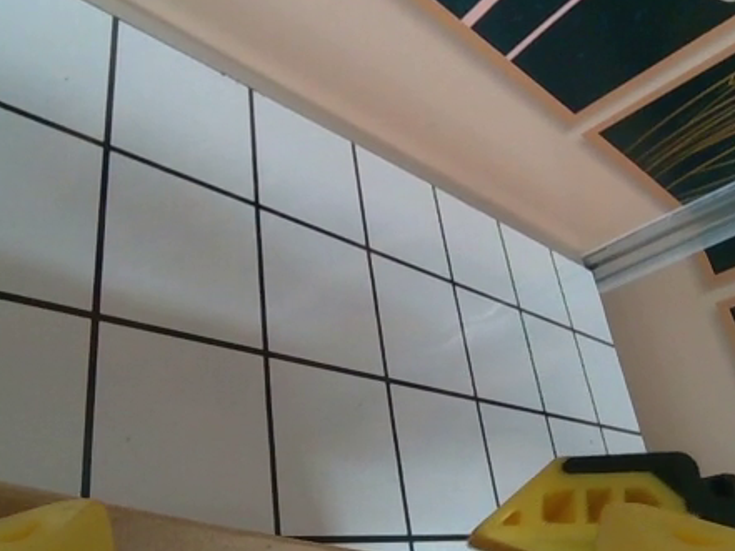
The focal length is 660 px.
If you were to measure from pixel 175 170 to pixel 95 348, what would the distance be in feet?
0.410

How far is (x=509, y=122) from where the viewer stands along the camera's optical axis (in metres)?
0.593

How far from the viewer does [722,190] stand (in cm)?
74.5

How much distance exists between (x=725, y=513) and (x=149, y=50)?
0.378 m

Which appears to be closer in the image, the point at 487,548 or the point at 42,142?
the point at 487,548

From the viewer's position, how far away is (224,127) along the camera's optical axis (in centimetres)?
42.2

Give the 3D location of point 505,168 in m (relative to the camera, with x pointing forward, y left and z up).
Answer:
(0.652, -0.134, 0.104)

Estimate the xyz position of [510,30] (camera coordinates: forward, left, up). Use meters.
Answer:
(0.502, -0.107, 0.183)

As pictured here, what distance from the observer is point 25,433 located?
257 millimetres

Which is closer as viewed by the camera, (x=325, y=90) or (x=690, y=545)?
(x=690, y=545)

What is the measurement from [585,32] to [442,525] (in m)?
0.379

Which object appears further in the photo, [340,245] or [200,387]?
[340,245]

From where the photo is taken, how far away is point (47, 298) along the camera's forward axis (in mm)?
288

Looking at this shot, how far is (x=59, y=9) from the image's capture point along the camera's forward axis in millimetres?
362

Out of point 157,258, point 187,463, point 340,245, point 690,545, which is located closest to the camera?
point 690,545

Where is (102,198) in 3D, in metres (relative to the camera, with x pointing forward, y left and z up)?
(0.331, 0.135, 0.039)

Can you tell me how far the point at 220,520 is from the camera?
0.998ft

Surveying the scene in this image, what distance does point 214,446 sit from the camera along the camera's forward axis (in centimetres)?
31.8

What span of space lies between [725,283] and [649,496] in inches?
25.31

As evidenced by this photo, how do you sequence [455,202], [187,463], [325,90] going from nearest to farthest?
[187,463], [325,90], [455,202]

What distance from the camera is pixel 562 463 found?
0.702 ft

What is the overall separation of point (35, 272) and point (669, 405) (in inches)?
27.18

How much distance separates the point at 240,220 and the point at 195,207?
0.031m
